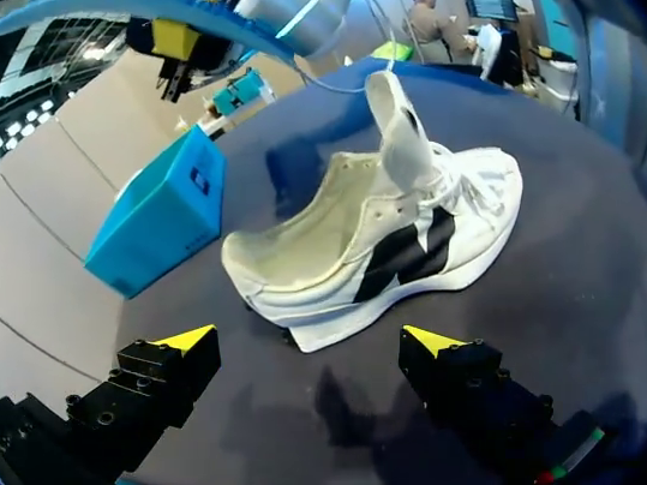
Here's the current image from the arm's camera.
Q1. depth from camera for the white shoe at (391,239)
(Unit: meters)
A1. 0.165

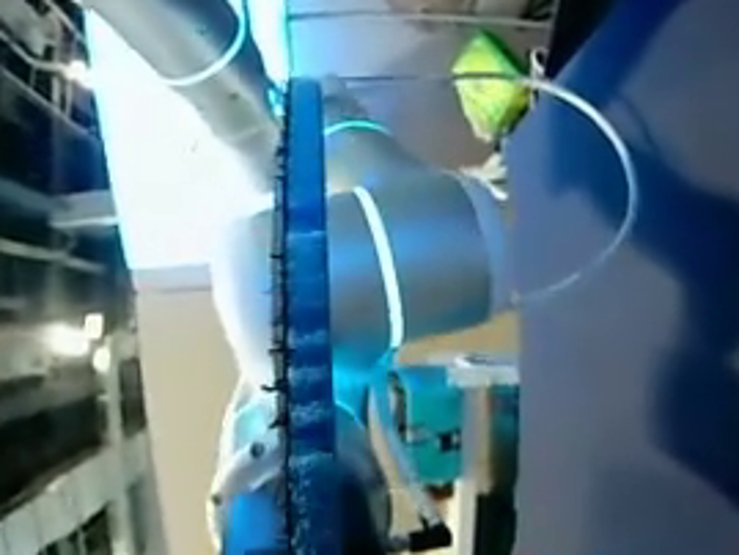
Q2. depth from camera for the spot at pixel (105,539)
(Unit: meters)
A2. 5.656

